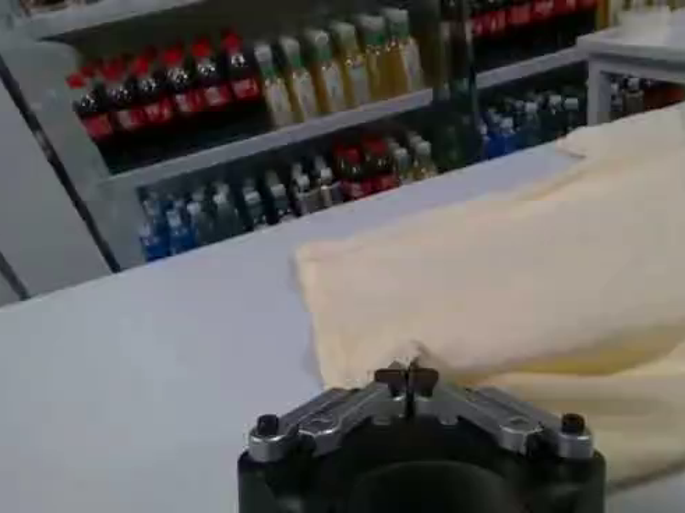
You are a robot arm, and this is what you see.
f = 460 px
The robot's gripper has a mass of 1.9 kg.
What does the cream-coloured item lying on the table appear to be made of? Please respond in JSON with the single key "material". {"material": "fabric"}
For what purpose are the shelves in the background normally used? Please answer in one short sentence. They are normally used to store or display items.
what is distance between pixel (242, 162) and the T-shirt located at (586, 237)
[cm] No need to be exact. Spell it out. one hundred twenty centimetres
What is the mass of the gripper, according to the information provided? 1.9 kg
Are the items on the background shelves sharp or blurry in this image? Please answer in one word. Blurry
